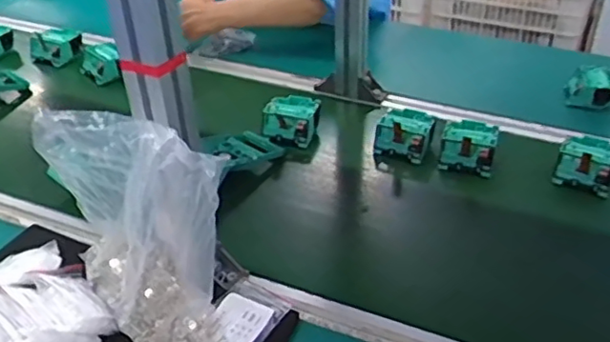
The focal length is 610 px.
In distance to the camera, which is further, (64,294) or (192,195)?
(64,294)

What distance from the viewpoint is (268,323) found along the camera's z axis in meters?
0.587

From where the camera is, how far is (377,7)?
3.900 feet

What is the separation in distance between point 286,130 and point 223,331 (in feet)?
1.164

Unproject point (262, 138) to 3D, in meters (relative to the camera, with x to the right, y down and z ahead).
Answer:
(-0.060, -0.047, 0.883)

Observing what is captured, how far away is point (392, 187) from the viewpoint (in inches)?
31.51

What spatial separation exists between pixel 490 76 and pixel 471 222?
39.4 cm

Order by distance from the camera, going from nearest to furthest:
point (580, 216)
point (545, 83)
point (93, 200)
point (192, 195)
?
point (192, 195) → point (93, 200) → point (580, 216) → point (545, 83)

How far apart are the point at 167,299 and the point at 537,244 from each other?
1.424 ft

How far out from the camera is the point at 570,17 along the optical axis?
5.010 ft

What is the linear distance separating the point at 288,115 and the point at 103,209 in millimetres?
362

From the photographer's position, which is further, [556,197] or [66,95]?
[66,95]

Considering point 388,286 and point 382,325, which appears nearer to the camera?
point 382,325

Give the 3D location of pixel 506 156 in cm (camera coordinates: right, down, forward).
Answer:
(27.1, -1.9, 80.3)

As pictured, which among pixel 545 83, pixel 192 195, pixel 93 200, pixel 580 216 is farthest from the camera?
pixel 545 83

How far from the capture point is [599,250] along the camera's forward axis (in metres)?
0.705

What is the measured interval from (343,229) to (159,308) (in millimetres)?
271

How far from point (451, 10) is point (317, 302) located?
4.013 ft

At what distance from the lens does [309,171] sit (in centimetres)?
81.8

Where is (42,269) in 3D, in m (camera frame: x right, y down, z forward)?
(-0.260, 0.098, 0.623)

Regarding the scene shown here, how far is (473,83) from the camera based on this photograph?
106.6cm

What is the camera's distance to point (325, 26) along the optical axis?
1.075 m

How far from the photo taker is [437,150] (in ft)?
2.751
